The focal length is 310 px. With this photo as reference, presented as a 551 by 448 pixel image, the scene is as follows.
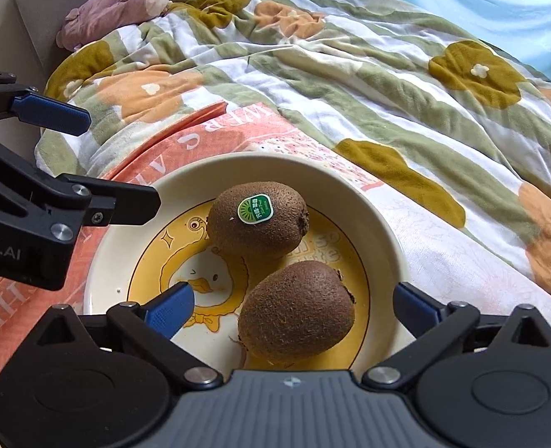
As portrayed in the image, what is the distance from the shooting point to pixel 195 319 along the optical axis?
188 mm

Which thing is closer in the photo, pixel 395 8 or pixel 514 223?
pixel 514 223

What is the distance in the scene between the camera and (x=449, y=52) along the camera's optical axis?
63.8cm

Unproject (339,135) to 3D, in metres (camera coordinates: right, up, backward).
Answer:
(0.118, 0.164, -0.552)

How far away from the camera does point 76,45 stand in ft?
2.334

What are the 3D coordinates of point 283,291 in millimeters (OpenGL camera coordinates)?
(4, -33, -152)

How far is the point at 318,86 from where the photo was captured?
2.101ft

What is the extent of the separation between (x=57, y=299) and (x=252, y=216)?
182mm

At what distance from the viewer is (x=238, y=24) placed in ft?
2.590

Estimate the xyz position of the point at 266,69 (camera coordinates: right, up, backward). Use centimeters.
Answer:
(-2.6, 38.3, -71.0)

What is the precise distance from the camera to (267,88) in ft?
2.199

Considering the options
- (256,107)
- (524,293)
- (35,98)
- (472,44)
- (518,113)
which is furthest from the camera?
(472,44)

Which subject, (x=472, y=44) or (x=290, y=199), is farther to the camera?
(x=472, y=44)

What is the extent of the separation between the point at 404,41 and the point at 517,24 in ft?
2.051

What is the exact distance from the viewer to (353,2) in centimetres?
91.0

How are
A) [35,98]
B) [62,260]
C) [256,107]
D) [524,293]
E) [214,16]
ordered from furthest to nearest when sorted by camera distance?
[214,16]
[256,107]
[524,293]
[35,98]
[62,260]

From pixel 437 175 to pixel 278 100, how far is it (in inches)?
14.49

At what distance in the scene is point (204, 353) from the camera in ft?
0.575

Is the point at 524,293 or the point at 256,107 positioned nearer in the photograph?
the point at 524,293

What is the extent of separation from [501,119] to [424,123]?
0.599ft

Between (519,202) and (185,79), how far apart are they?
0.774 m

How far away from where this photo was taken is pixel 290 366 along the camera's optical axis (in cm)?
16.6

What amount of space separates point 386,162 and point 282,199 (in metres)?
0.367
